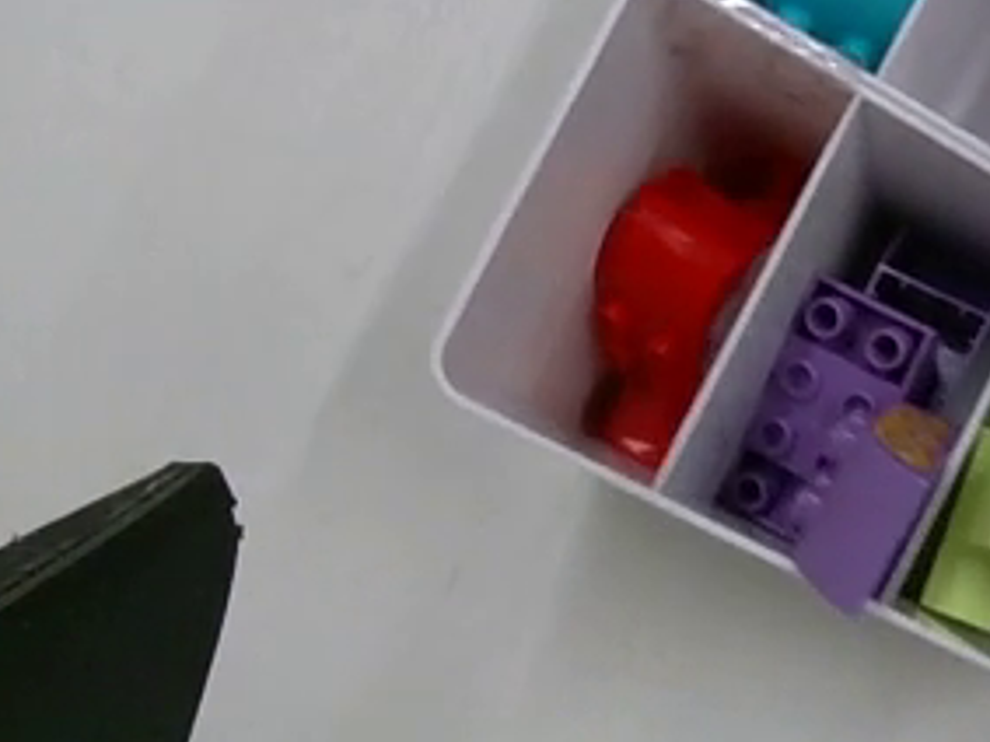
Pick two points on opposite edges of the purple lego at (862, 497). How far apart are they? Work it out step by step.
True span ~ 1.8 cm
Edge pixels: (833, 482), (911, 523)
Span in the image = sqrt((911 - 833)**2 + (523 - 482)**2) = 88 px
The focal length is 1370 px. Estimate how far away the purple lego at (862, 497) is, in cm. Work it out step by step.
Depth = focal length * true span / span in the image = 1370 * 1.8 / 88 = 28.0 cm
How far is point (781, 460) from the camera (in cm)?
33.1
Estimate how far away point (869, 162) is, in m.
0.317
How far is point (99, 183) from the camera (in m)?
0.441
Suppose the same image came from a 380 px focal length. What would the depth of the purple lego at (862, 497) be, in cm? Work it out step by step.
Depth = focal length * true span / span in the image = 380 * 1.8 / 88 = 7.8 cm
